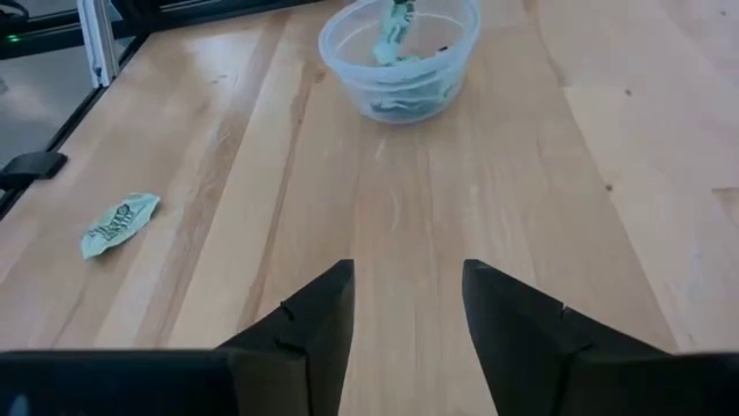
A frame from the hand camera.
In the image, to point at the cup, up or down for the end effector?
Up.

How much more forward travel do the fingers need to be level with the cup, in cm? No need to be exact.
13 cm.

wrist camera vertical offset from the tool axis to the pale green Stevia packet
I need it in cm. No need to be exact.
8 cm up.

